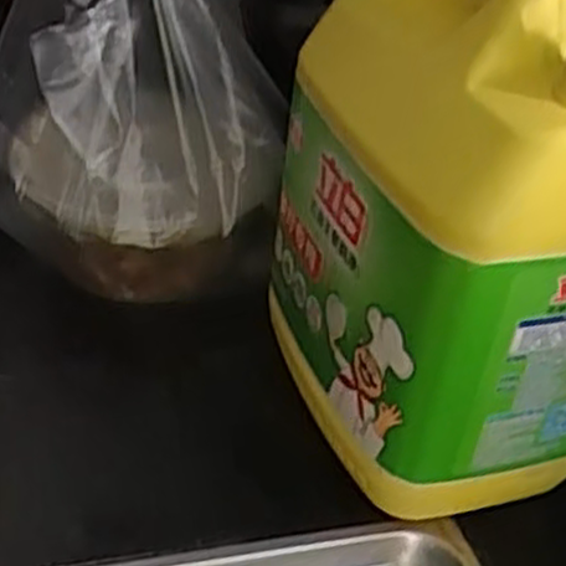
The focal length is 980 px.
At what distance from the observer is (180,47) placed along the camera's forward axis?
1.868 ft

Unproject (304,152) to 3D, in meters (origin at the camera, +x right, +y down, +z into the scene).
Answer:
(0.011, -0.069, 0.523)

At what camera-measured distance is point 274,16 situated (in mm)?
739

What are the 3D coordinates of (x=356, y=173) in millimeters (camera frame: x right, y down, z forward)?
(34, -51, 464)

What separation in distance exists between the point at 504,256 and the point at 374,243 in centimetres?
6.9

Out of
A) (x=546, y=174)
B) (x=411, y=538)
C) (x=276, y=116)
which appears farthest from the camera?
(x=276, y=116)

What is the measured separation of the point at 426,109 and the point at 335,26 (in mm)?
109

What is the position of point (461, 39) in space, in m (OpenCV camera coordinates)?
(0.076, -0.103, 0.428)

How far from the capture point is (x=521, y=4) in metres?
0.418

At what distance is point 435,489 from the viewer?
50.1 cm

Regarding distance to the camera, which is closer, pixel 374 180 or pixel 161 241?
pixel 374 180

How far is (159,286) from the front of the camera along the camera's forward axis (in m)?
0.638

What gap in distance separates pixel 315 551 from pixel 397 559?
4.5 cm

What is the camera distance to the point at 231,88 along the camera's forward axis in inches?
22.19

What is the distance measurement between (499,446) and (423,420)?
4.4 cm

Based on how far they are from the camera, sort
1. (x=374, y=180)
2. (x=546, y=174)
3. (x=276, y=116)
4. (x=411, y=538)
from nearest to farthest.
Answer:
1. (x=546, y=174)
2. (x=374, y=180)
3. (x=411, y=538)
4. (x=276, y=116)

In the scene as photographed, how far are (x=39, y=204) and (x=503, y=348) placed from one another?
0.302 m

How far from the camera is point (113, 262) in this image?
23.84 inches

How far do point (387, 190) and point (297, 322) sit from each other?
136mm

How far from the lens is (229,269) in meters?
0.660

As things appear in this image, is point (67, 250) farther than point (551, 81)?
Yes

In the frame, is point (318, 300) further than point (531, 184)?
Yes

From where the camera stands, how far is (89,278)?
2.029ft
